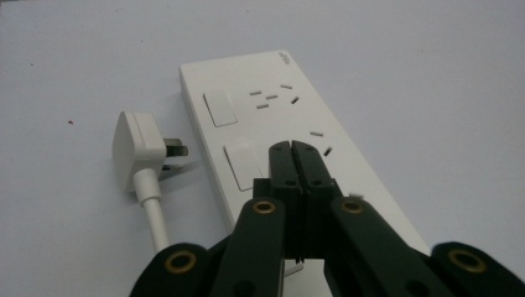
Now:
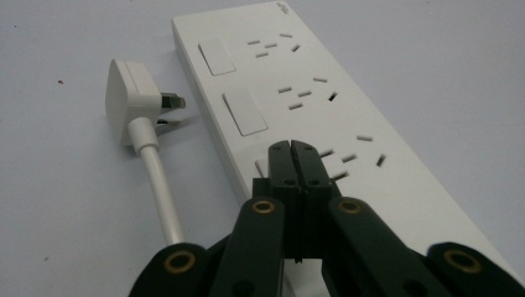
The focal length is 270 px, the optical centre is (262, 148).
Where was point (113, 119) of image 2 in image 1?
[119, 166]
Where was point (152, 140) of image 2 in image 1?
[156, 192]
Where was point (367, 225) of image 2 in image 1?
on the gripper
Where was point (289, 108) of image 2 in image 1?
hidden
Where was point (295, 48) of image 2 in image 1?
[294, 100]
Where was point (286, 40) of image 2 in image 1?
[286, 91]
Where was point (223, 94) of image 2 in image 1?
[224, 147]
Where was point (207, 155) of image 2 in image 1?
[206, 202]
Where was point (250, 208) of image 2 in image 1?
on the gripper
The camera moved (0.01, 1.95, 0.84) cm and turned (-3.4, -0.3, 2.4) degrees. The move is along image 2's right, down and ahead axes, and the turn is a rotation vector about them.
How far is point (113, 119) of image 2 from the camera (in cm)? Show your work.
Same point in image 1: (119, 166)
Lens distortion: small
Without the rotation = (119, 166) rotated by (3.4, 0.3, -2.4) degrees = (122, 156)
Parallax in y = 156 - 119 = 37 px
Pixels from centre = 156 - 148 = 8 px
Depth = (focal length × move down - pixels from centre × move ahead) / parallax = (270 × 1.95 - 8 × 0.84) / 37 = (526.5 - 6.72) / 37 = 519.78 / 37 = 14.0 cm
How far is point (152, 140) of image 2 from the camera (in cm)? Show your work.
Same point in image 1: (156, 192)
Lens distortion: small
Without the rotation = (156, 192) rotated by (3.4, 0.3, -2.4) degrees = (160, 180)
Parallax in y = 180 - 140 = 40 px
Pixels from centre = 180 - 148 = 32 px
Depth = (focal length × move down - pixels from centre × move ahead) / parallax = (270 × 1.95 - 32 × 0.84) / 40 = (526.5 - 26.88) / 40 = 499.62 / 40 = 12.5 cm
